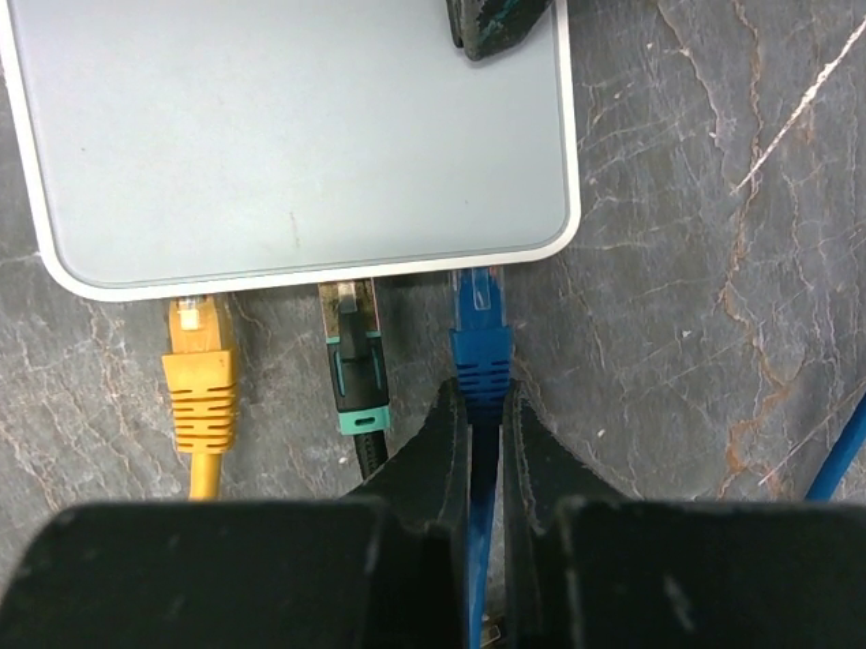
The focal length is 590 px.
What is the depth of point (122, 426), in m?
0.14
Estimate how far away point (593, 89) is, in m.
0.15
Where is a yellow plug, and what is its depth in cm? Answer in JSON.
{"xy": [202, 366], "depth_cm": 12.2}
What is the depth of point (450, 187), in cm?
12.5
